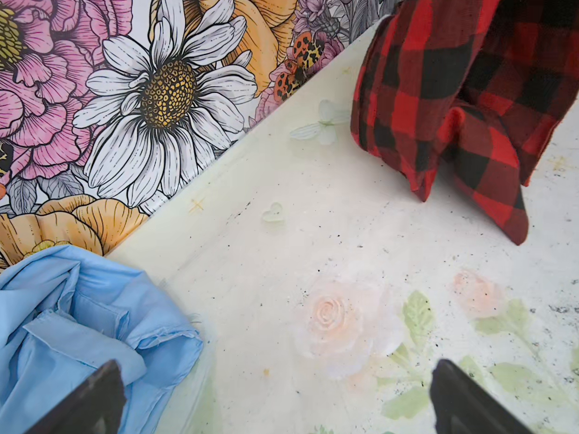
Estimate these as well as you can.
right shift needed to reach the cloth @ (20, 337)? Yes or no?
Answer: No.
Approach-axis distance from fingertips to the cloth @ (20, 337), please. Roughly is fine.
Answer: About 17 centimeters.
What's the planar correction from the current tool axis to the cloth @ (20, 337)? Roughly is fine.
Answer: Left by 26 centimeters, down by 17 centimeters.
